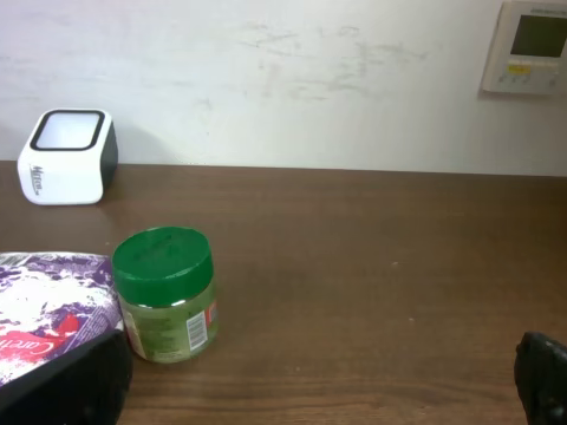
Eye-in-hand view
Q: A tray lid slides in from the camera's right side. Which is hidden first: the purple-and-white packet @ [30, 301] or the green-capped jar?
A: the green-capped jar
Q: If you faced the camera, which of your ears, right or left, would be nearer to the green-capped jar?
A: right
